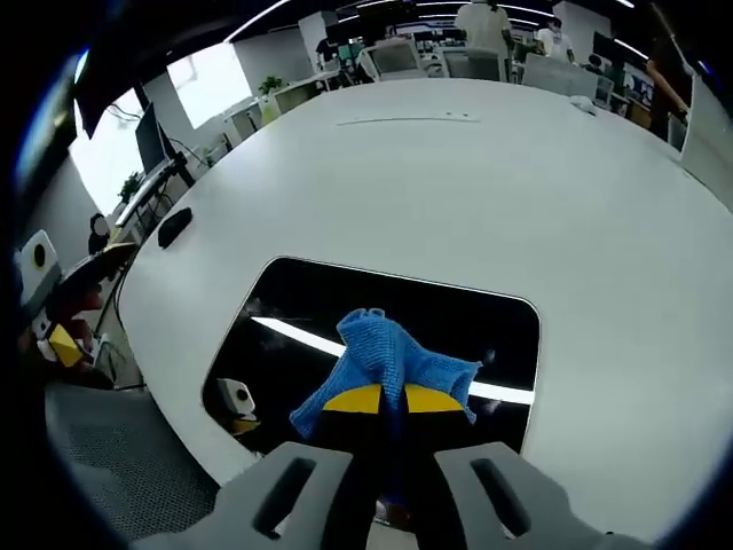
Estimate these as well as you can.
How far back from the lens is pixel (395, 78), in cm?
149.1
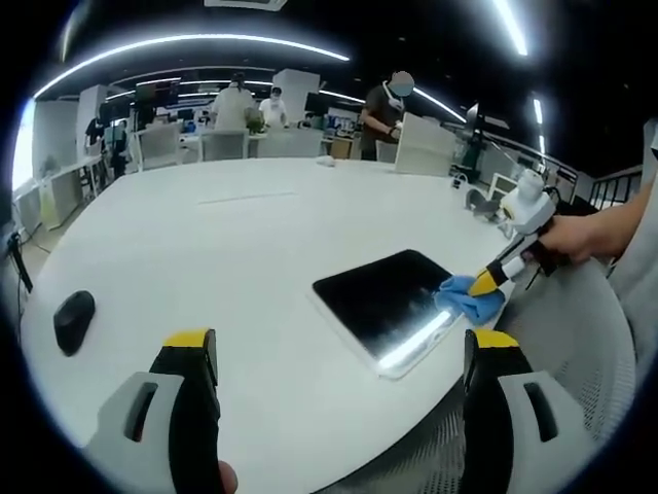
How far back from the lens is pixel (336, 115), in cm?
518.3
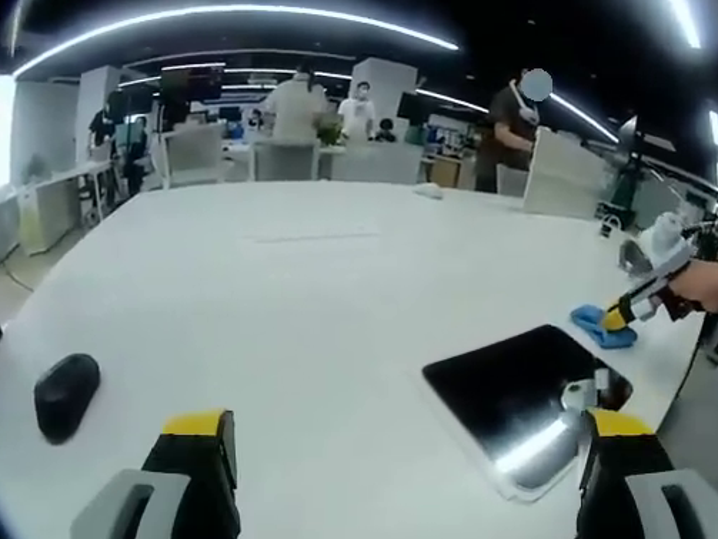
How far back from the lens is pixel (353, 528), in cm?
14.5
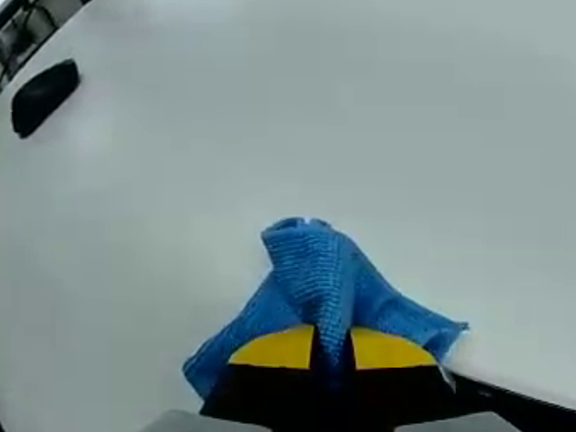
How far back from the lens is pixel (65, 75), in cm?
30.3
